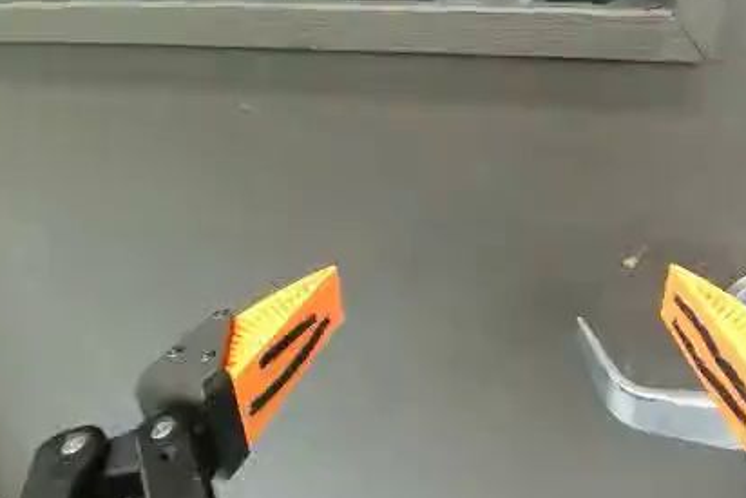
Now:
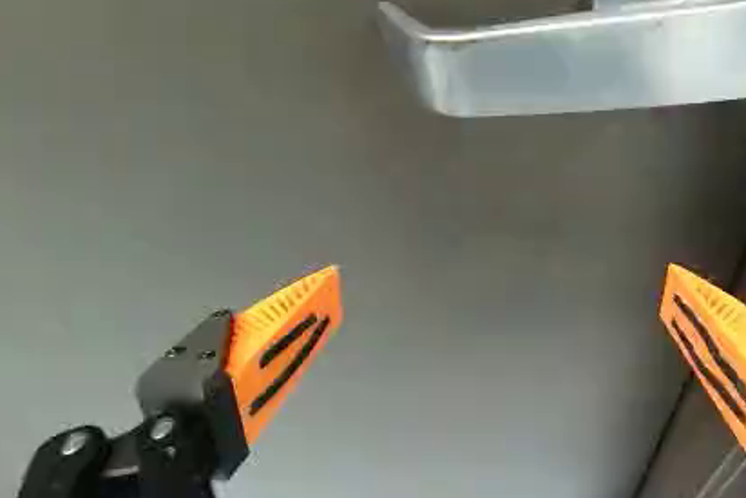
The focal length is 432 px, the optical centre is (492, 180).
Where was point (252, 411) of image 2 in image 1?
on the gripper
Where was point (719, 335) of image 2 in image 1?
on the gripper
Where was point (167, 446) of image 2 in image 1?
on the gripper
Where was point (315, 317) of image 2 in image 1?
on the gripper
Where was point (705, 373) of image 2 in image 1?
on the gripper
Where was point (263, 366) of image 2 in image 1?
on the gripper
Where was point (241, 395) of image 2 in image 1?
on the gripper
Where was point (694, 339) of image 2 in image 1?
on the gripper
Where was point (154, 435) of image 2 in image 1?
on the gripper
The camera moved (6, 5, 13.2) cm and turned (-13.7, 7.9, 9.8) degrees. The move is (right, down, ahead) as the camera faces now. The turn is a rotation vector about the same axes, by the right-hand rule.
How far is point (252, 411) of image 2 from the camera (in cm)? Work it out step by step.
In image 1: it moves with the camera, so can't triangulate
Depth ≈ 12.6 cm
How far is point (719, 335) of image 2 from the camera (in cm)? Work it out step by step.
In image 1: it moves with the camera, so can't triangulate
Depth ≈ 13.9 cm
